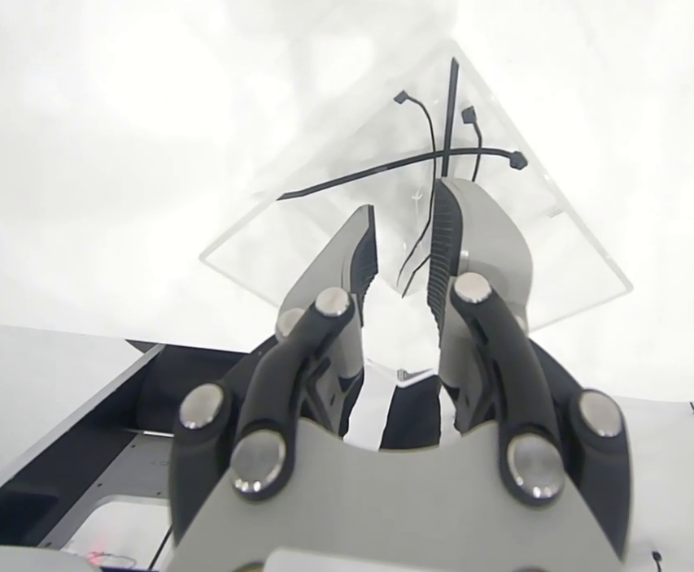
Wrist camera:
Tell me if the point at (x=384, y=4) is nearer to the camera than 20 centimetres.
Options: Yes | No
Yes
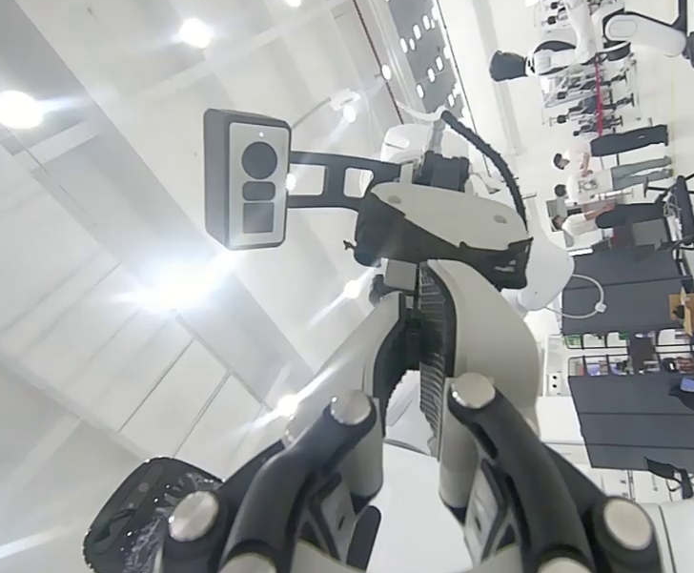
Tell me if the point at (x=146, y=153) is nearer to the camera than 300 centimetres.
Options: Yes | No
No
